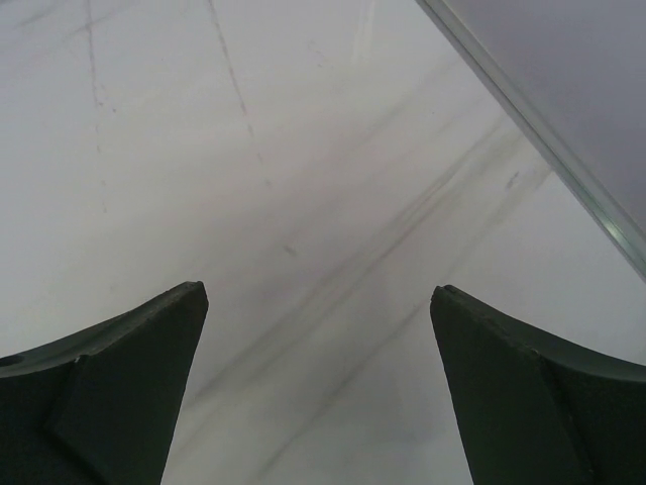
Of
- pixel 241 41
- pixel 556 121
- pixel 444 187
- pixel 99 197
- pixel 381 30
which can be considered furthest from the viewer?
pixel 381 30

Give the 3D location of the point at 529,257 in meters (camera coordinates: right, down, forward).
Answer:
(0.114, 0.007, 0.221)

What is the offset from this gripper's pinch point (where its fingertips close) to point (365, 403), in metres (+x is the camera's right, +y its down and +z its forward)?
(0.024, 0.053, 0.028)

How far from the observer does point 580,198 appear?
0.803 feet

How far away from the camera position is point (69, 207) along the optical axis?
0.696ft

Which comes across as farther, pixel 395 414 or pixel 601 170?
pixel 601 170

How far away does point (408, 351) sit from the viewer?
7.47 inches

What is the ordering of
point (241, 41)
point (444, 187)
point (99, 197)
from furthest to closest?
point (241, 41)
point (444, 187)
point (99, 197)

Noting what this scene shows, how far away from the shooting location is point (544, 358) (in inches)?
3.13

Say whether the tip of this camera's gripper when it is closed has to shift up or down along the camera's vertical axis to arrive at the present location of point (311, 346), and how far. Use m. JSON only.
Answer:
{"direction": "down", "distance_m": 0.030}

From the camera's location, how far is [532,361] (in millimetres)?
80

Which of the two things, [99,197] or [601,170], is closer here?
[99,197]

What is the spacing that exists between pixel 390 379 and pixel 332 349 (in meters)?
0.030

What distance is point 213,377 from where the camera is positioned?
0.177 m

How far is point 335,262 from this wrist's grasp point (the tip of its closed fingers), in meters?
0.063

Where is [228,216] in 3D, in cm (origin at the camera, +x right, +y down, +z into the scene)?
(-5.3, -1.6, 21.8)

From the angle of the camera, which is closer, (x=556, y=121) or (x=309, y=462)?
(x=309, y=462)

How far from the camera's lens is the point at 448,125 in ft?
0.870

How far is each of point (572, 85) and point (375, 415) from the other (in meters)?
0.246

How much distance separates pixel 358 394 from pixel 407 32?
0.900ft

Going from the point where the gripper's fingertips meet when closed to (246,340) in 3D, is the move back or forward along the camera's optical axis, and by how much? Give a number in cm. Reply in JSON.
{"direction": "forward", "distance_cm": 3.8}

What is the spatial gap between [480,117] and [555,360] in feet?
0.760

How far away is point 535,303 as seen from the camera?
0.680ft

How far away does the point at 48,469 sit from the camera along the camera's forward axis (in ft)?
0.225

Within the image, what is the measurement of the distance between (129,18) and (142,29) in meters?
0.017

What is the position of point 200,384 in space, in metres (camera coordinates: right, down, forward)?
(-0.056, 0.062, 0.176)

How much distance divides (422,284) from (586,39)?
0.194 meters
